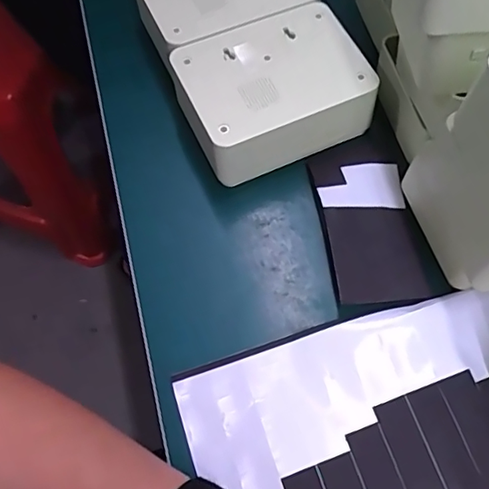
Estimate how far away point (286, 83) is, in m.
0.392
